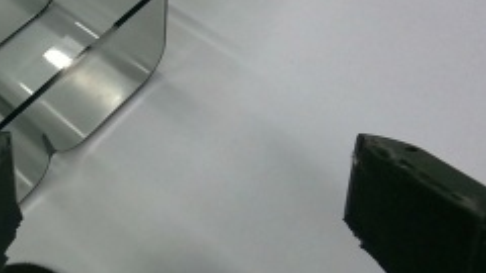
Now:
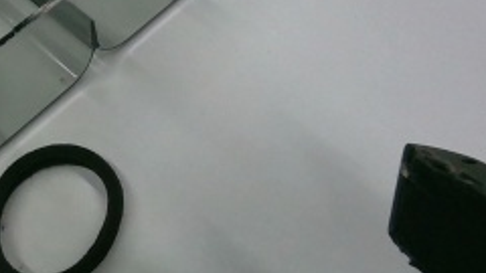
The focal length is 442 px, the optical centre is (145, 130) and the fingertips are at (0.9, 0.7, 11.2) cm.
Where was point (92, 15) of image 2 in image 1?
[46, 126]
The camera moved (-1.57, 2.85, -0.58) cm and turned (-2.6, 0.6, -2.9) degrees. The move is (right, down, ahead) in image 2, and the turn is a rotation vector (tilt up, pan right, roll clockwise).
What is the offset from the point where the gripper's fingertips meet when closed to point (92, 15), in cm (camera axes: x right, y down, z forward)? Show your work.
Match in image 1: (46, 126)
Lens distortion: small
Without the rotation = (46, 126) rotated by (2.6, -0.6, 2.9) degrees = (42, 101)
Shift in y = 101 − 15 = 86 px
Pixels from centre = 101 − 130 = -29 px
Depth = (focal length × move down − pixels from centre × move ahead) ÷ shift = (442 × 2.85 − (-29) × (-0.58)) ÷ 86 = (1259.7 − 16.82) ÷ 86 = 1242.88 ÷ 86 = 14.5 cm
Right of the camera = (x − centre x) × depth ÷ focal length = (92 − 145) × 14.5 ÷ 442 = -1.7 cm
Down from the camera = (y − centre y) × depth ÷ focal length = (15 − 130) × 14.5 ÷ 442 = -3.8 cm
From the fingertips = (right, down, depth) − fingertips = (-1.7, -3.8, 14.5) − (0.9, 0.7, 11.2) = (-2.6, -4.5, 3.3) cm
Between the fingers? no
